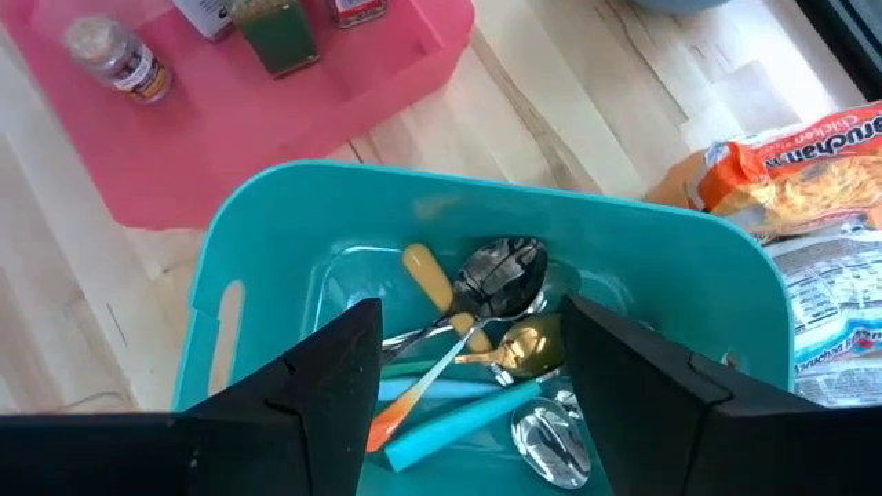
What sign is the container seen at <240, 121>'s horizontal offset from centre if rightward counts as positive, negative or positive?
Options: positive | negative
negative

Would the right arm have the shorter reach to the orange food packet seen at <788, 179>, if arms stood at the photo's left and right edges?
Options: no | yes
yes

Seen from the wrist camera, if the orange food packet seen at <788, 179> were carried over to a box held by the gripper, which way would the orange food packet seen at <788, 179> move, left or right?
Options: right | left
left

